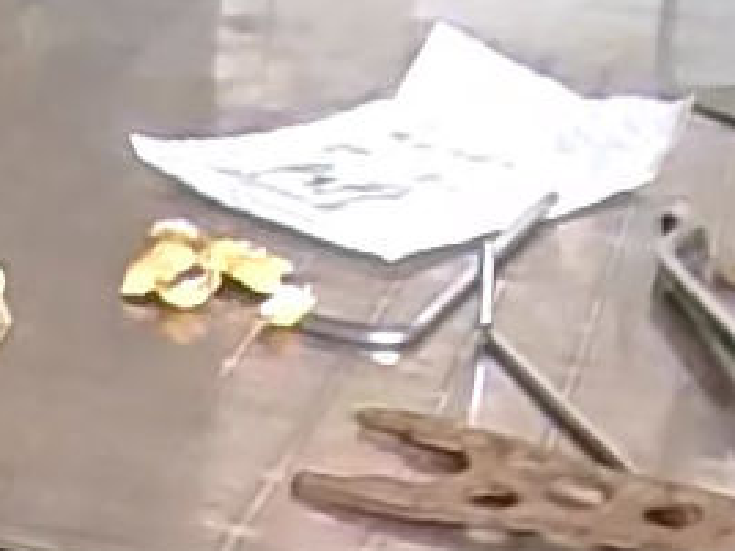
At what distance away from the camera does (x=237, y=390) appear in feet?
1.571

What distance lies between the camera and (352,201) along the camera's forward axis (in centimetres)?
59.6

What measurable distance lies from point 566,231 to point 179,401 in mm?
192

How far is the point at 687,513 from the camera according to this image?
0.409 m

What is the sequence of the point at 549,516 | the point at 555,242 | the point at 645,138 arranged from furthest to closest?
the point at 645,138, the point at 555,242, the point at 549,516

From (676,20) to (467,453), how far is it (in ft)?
1.903

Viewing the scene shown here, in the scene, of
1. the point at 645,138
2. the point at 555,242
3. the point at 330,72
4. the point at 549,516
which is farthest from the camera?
the point at 330,72

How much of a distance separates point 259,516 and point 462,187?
234 mm

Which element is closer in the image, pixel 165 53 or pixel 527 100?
pixel 527 100

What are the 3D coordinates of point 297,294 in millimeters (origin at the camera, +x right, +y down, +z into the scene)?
(-21, 6, 531)

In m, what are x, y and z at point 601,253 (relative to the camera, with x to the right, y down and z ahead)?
(0.076, -0.007, 0.583)

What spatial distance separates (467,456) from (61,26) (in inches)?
20.02

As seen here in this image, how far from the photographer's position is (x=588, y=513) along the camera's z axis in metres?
0.414

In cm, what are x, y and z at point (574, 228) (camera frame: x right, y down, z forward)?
(7.1, -1.6, 61.6)

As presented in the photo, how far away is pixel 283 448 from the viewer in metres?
0.448

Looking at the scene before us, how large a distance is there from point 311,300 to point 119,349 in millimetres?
60

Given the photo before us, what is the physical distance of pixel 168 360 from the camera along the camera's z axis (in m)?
0.502

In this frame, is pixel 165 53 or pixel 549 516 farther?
pixel 165 53

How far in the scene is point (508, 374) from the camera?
0.500 metres

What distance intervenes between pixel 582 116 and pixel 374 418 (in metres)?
0.237

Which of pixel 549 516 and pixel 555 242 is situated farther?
pixel 555 242

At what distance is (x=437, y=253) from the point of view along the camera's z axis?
0.569 meters

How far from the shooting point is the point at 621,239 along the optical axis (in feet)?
1.974
